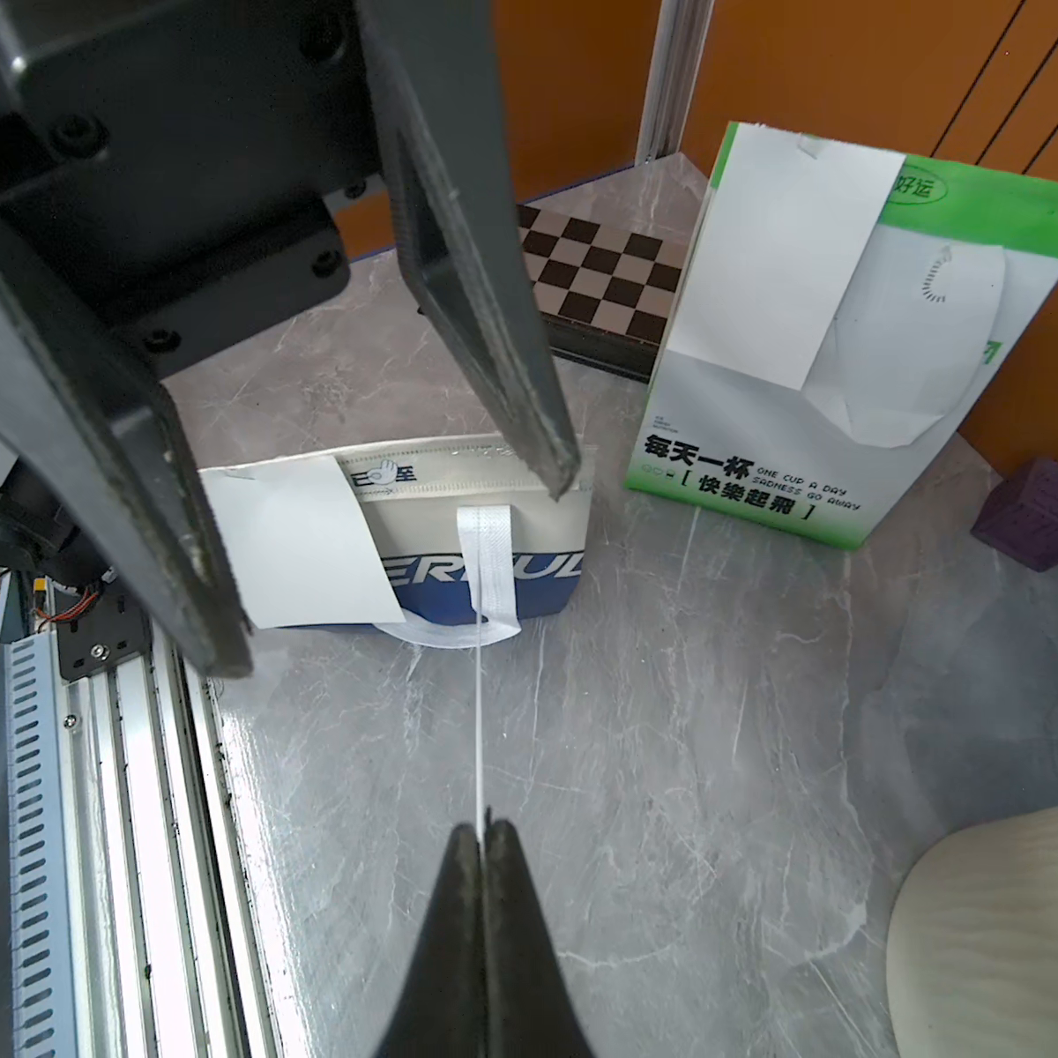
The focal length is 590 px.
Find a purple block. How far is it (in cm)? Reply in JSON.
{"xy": [1037, 512], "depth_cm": 46.2}
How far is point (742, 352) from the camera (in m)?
0.393
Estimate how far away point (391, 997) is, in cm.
38.2
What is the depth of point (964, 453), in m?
0.551
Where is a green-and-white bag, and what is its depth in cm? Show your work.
Location: (844, 439)
Endpoints: (811, 538), (921, 157)
Size in pixels = √((921 - 811)² + (538 - 157)²) = 397 px
Actual size ≈ 26.6 cm
Distance from the camera = focal length × actual size / size in pixels = 590 × 26.6 / 397 = 39.5 cm
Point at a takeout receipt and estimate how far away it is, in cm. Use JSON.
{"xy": [305, 544], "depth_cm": 28.8}
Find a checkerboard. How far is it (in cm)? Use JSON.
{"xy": [600, 264], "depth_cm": 62.9}
